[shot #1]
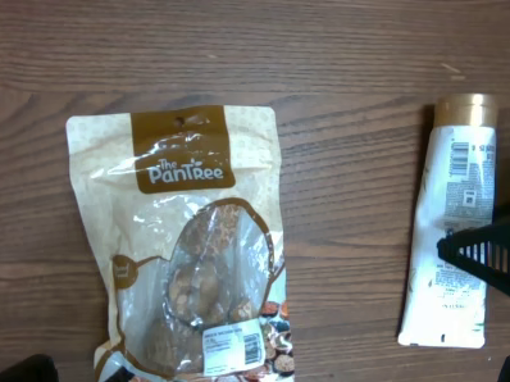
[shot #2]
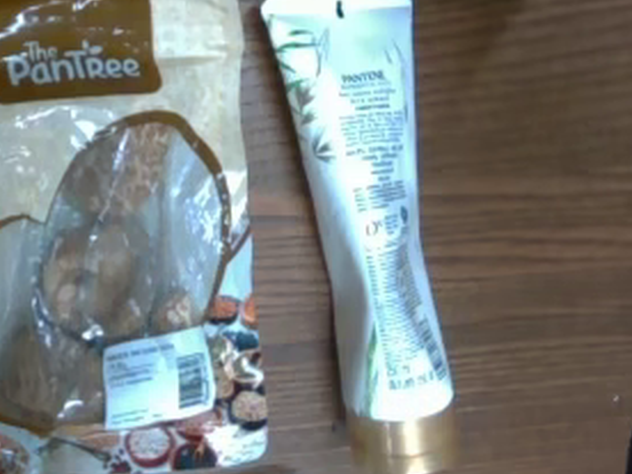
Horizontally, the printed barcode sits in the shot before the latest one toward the right.
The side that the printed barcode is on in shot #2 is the left.
